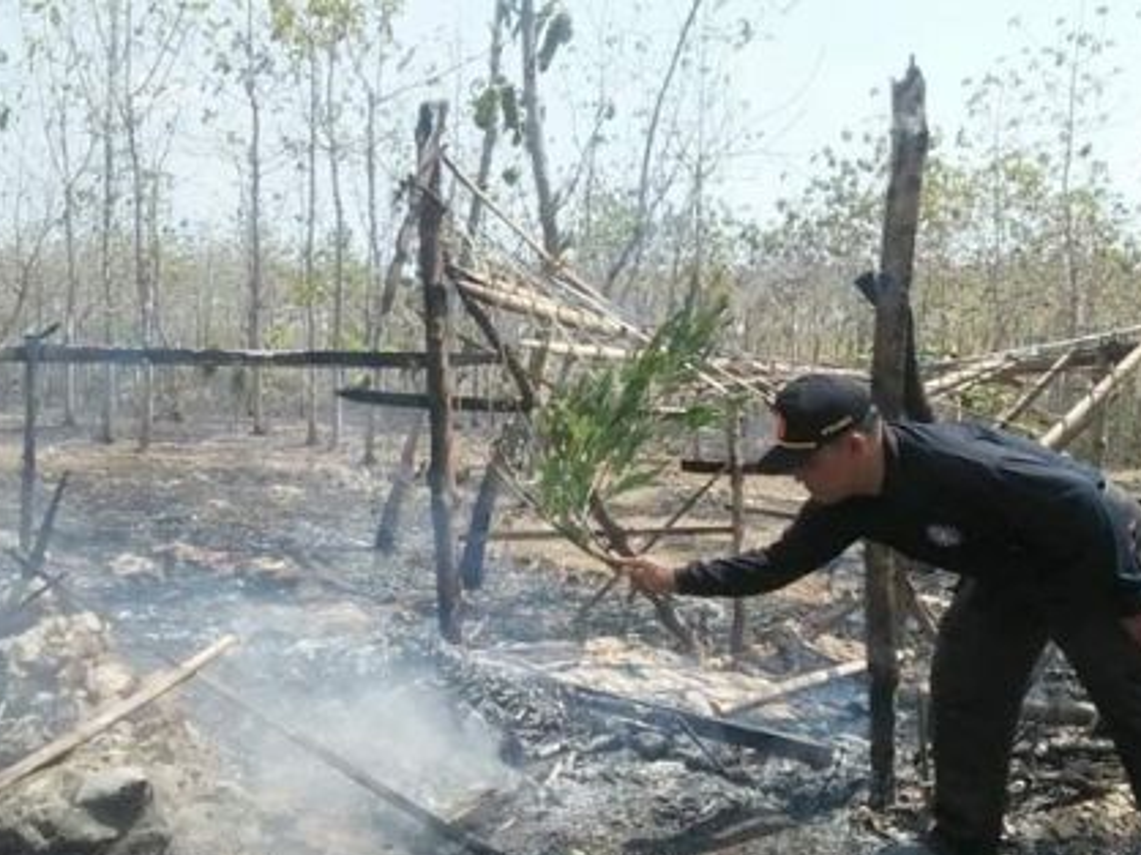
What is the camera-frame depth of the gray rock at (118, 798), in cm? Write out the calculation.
Edges: (73, 798), (153, 798)
Real size parallel to the image plane ≈ 22.4 cm
Size in pixels = 153 - 73 = 80 px
Focal length ≈ 1350 px
Depth = focal length · real size / size in pixels = 1350 · 22.4 / 80 = 378.0 cm
